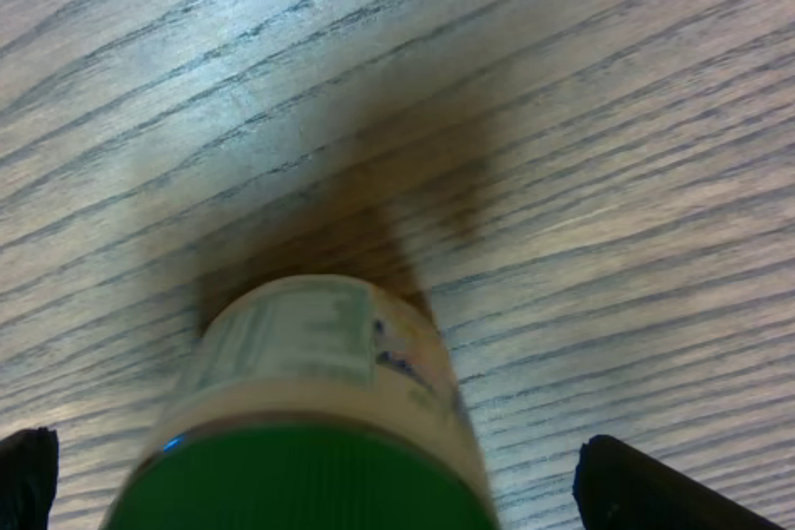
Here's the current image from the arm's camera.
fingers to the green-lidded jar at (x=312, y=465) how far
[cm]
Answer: approx. 2.4 centimeters
